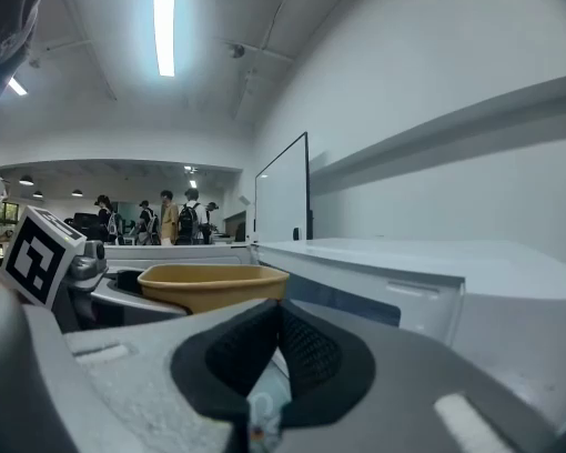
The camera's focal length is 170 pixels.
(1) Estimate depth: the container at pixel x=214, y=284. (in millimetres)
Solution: 138
